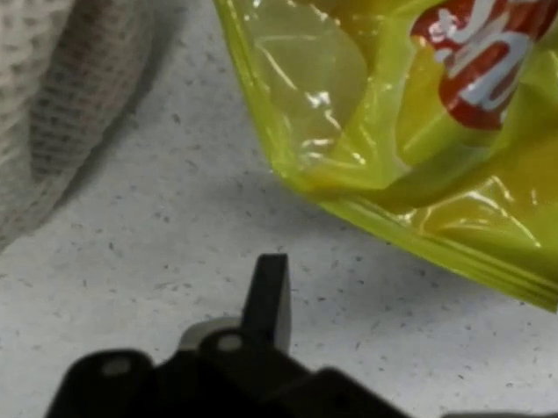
the point at (250, 106) depth (from camera) - 14.8 centimetres
deeper object, the point at (250, 73) vs the point at (92, 181) - The point at (92, 181)
distance camera to the point at (397, 290) - 22.5 centimetres
the point at (397, 290) to the point at (250, 73) straight line - 11.0 centimetres
the point at (326, 176) z distance from camera - 14.5 centimetres
closer to viewer the point at (383, 235) vs the point at (359, 399) - The point at (359, 399)
straight-line distance the point at (92, 181) to the point at (359, 399) - 14.5 centimetres
distance the point at (383, 235) to the point at (250, 106) - 4.4 centimetres
